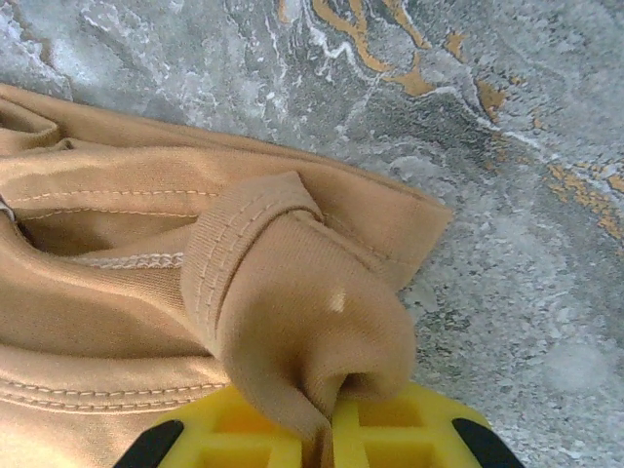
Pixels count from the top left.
**distance from camera to the point at (128,178)?**
8.6 centimetres

**Distance of the point at (593,141) relative to the point at (459,335)?**
4.8 centimetres

**What is the distance between the point at (70,153) and the point at (128,178), measured point to point?**
1.5 centimetres

